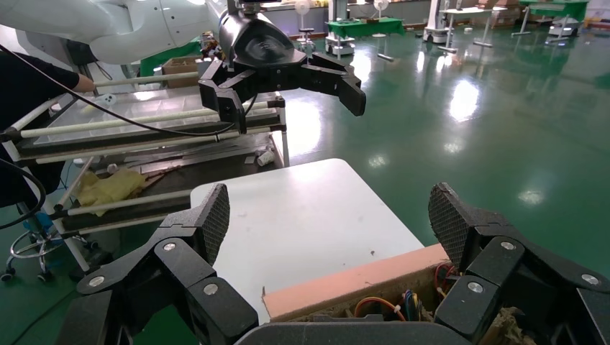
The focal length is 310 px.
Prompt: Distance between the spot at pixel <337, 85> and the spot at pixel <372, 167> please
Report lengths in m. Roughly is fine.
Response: That's roughly 2.3 m.

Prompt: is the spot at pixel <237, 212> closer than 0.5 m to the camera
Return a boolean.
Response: False

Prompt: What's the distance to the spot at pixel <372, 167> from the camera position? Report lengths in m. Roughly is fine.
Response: Around 2.6 m.

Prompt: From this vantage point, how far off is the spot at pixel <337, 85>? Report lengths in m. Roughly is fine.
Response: The camera is 0.3 m from the spot at pixel <337, 85>.

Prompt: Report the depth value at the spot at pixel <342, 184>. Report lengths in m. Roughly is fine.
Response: Roughly 1.1 m.

